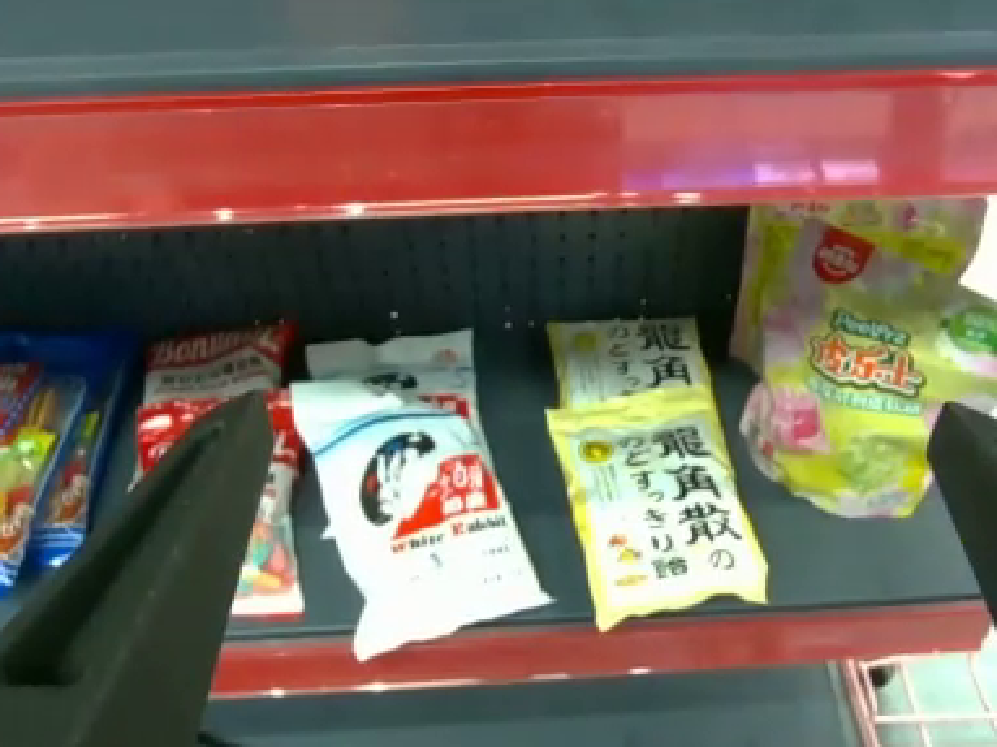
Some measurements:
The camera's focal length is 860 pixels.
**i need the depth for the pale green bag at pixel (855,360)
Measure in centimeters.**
55.6 cm

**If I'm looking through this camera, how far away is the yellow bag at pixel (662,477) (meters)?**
0.623 m

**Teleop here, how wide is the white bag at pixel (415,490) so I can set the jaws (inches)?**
4.7 in

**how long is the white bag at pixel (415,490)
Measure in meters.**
0.176 m

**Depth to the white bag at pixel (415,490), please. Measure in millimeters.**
580 mm

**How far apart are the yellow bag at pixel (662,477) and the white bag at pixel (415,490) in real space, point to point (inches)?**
7.0 in

